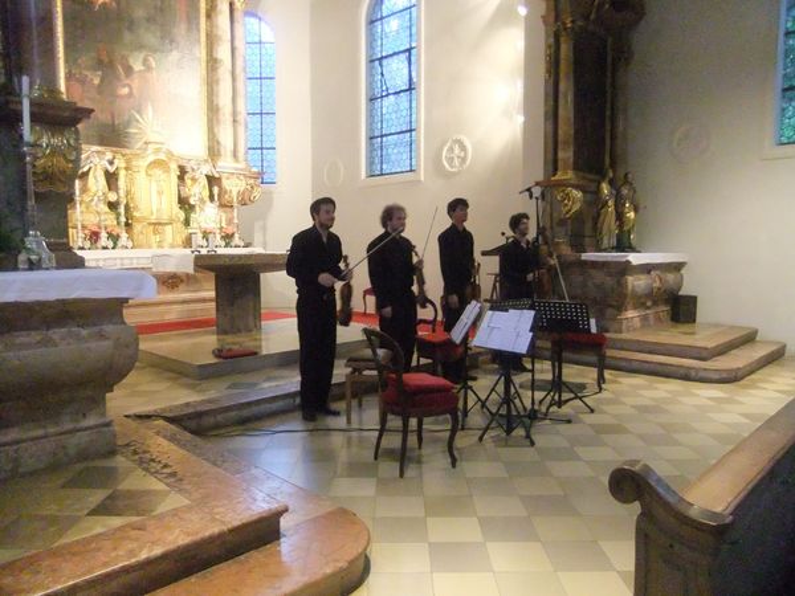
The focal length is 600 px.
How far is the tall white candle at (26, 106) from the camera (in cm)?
318.0
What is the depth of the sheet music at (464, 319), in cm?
397.3
